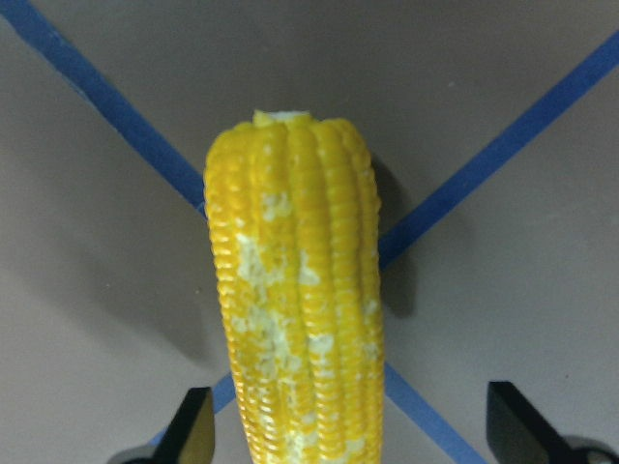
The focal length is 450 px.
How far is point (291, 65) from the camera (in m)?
0.15
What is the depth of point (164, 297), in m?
0.17
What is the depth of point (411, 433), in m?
0.20
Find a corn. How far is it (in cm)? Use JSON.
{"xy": [293, 202], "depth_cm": 11.6}
